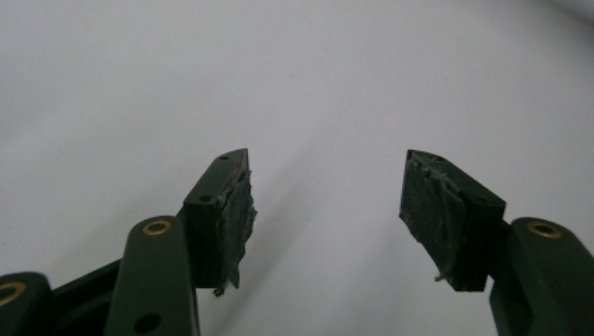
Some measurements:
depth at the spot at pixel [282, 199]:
15.1 cm
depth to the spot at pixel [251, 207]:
9.6 cm
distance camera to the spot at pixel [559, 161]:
20.3 cm
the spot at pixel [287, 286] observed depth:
13.2 cm
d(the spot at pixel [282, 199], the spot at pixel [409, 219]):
6.8 cm
